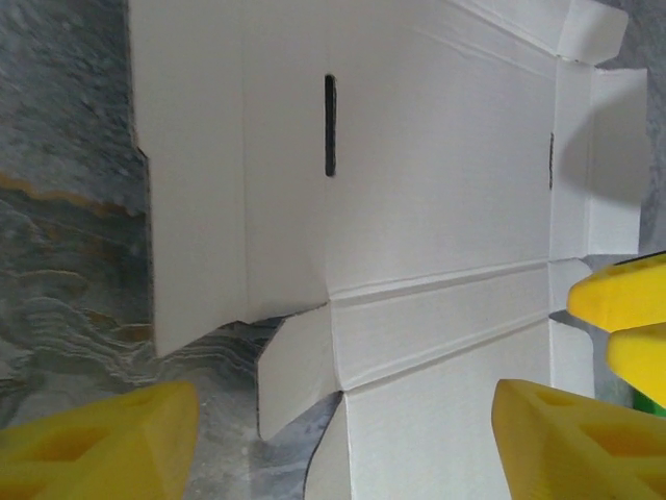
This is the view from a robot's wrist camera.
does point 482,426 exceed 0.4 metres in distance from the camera No.
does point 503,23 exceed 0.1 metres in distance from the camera Yes.
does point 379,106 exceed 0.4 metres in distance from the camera No.
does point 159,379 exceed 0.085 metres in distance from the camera Yes.
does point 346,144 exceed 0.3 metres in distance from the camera No.
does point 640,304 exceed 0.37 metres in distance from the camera No.
